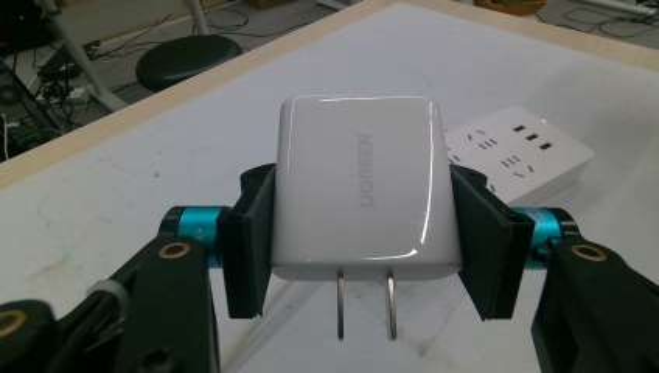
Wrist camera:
Q: distance between pixel (523, 44) and pixel (81, 75)?
[a] 6.9 ft
[b] 3.5 ft
[c] 9.7 ft
[d] 4.9 ft
Answer: a
Q: distance between pixel (39, 108) and pixel (558, 30)?
[a] 9.7 ft
[b] 5.6 ft
Answer: b
Q: distance between pixel (123, 27) and pixel (182, 31)?
[a] 1.3 ft
[b] 3.9 ft
[c] 2.3 ft
Answer: c
Is pixel (558, 30) farther from the camera than pixel (182, 31), or is it the other way around?
[a] pixel (182, 31)
[b] pixel (558, 30)
Answer: a
